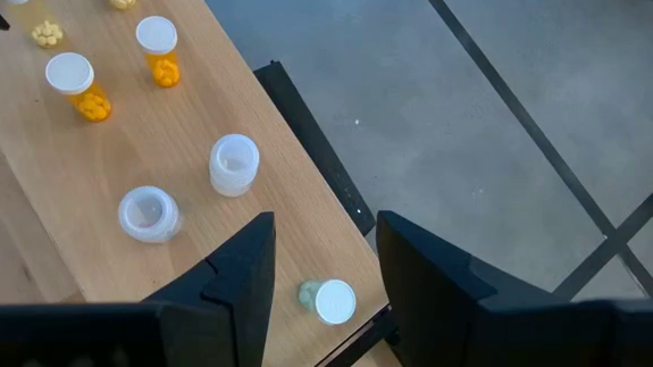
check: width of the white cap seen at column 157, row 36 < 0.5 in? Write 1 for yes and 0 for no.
0
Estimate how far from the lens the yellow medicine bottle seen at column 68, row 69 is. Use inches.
9.0 in
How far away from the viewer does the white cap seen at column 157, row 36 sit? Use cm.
25.6 cm
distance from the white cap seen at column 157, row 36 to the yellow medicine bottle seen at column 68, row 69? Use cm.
6.1 cm
